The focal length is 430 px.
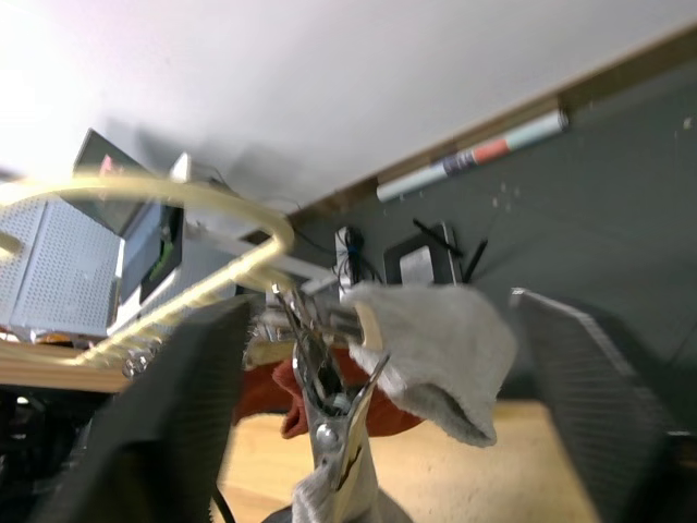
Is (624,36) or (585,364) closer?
(585,364)

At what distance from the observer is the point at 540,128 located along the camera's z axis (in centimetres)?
104.9

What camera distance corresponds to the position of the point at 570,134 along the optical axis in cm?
101.5

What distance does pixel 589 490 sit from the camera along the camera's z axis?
0.247 ft

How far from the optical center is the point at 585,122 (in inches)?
39.25

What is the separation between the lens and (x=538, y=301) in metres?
0.10

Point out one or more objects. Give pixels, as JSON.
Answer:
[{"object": "silver clip", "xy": [326, 402]}]

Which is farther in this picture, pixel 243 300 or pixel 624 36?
pixel 624 36

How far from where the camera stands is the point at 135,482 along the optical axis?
0.06 metres

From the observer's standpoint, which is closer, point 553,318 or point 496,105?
point 553,318

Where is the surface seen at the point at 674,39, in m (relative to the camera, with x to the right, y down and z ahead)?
(0.657, -0.444, 0.858)

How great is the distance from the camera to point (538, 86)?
3.285 ft

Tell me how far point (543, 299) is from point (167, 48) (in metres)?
1.07

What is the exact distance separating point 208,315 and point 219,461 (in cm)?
2.8

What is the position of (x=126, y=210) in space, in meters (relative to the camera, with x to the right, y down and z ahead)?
(-0.680, -0.142, 1.274)

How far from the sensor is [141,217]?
4.156ft

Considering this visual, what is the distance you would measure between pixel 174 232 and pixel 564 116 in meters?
0.99
